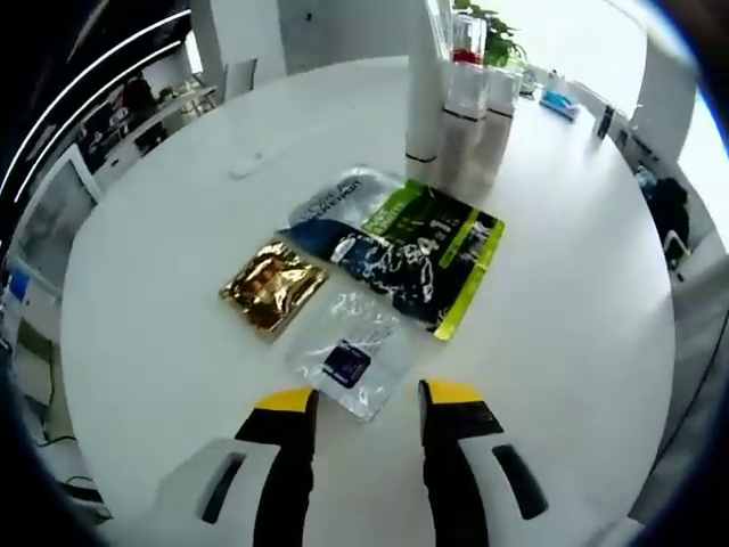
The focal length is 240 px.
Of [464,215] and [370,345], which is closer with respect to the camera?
[370,345]

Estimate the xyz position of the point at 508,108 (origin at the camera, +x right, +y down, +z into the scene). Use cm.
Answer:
(11.1, -13.0, 13.5)

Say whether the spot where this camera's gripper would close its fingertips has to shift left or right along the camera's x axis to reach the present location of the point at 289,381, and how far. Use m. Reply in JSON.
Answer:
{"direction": "left", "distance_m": 0.043}

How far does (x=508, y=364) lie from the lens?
4.77 inches

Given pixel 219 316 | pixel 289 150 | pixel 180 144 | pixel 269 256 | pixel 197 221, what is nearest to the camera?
pixel 219 316

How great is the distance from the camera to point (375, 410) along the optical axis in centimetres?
11.4

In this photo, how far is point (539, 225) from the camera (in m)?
0.180

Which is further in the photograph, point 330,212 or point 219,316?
point 330,212

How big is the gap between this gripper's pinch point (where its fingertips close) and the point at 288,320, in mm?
55

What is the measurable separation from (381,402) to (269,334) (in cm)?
7.9

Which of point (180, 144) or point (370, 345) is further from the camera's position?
point (180, 144)

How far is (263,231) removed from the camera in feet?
0.610

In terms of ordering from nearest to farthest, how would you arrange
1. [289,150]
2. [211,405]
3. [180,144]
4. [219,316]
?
1. [211,405]
2. [219,316]
3. [289,150]
4. [180,144]

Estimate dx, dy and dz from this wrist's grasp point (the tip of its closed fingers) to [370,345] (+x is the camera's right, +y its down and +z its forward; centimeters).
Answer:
(0.4, -0.9, 0.9)

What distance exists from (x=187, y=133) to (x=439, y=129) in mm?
651

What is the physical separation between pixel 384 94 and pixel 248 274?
44.4 centimetres

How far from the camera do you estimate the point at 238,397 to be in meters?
0.117

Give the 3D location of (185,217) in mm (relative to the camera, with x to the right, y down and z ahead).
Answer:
(-209, -63, 212)

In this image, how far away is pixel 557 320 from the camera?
0.431ft

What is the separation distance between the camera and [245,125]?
1.149 ft

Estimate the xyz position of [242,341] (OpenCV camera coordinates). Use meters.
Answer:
(-0.082, 0.044, 0.137)

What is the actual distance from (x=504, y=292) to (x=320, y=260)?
0.129m

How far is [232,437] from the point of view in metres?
0.103

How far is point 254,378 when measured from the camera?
124 mm

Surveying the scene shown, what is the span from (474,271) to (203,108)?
360.8cm

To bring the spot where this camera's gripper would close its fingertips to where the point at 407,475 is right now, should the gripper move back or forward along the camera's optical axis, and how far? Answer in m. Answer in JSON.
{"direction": "back", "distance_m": 0.032}

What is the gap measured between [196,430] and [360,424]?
111 millimetres
